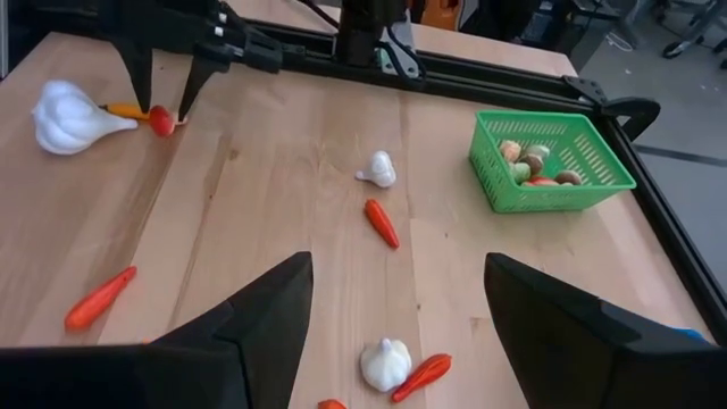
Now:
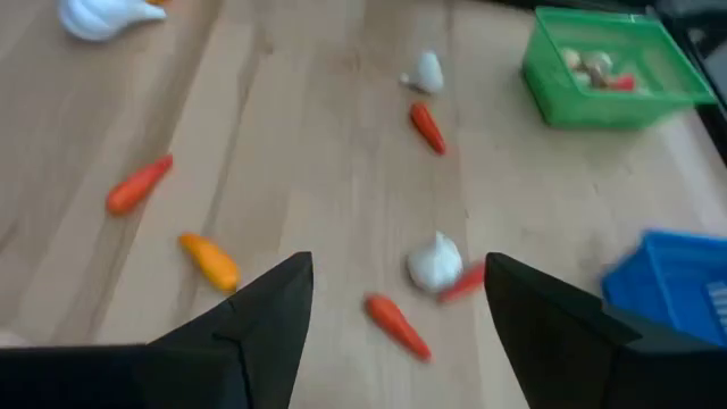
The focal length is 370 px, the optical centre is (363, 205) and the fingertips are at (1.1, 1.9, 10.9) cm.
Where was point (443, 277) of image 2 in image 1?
[393, 380]
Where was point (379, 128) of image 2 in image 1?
[336, 225]
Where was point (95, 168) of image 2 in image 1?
[58, 283]
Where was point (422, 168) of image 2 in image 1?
[376, 263]
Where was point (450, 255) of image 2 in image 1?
[399, 357]
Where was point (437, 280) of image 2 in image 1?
[388, 382]
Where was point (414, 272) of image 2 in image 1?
[366, 373]
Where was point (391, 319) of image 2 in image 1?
out of view
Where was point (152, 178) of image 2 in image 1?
[115, 291]
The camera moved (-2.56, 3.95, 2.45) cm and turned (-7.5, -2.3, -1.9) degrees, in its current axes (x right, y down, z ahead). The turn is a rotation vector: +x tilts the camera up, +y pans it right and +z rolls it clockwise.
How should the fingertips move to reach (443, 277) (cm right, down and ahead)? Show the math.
Match in image 1: (393, 380)
Lens distortion: small
Without the rotation = (393, 380) rotated by (7.5, 2.3, 1.9) degrees = (401, 325)
Shift in y = 325 - 277 = 48 px
Pixels from centre = 325 - 205 = 120 px
Depth = (focal length * move down - pixels from centre * move ahead) / shift = (370 * 3.95 - 120 * 2.45) / 48 = (1461.5 - 294) / 48 = 1167.5 / 48 = 24.3 cm
Right of the camera = (x - centre x) * depth / focal length = (443 - 363) * 24.3 / 370 = 5.3 cm
Down from the camera = (y - centre y) * depth / focal length = (277 - 205) * 24.3 / 370 = 4.7 cm
Offset = (right, down, depth) - fingertips = (5.3, 4.7, 24.3) - (1.1, 1.9, 10.9) = (4.2, 2.8, 13.4) cm
Between the fingers? no
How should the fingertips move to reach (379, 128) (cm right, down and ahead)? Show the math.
Match in image 1: (336, 225)
Lens distortion: small
Without the rotation = (336, 225) rotated by (7.5, 2.3, 1.9) degrees = (351, 176)
Shift in y = 176 - 128 = 48 px
Pixels from centre = 176 - 205 = -29 px
Depth = (focal length * move down - pixels from centre * move ahead) / shift = (370 * 3.95 - (-29) * 2.45) / 48 = (1461.5 - (-71.05)) / 48 = 1532.55 / 48 = 31.9 cm
Right of the camera = (x - centre x) * depth / focal length = (379 - 363) * 31.9 / 370 = 1.4 cm
Down from the camera = (y - centre y) * depth / focal length = (128 - 205) * 31.9 / 370 = -6.6 cm
Offset = (right, down, depth) - fingertips = (1.4, -6.6, 31.9) - (1.1, 1.9, 10.9) = (0.3, -8.5, 21.0) cm
Between the fingers? no
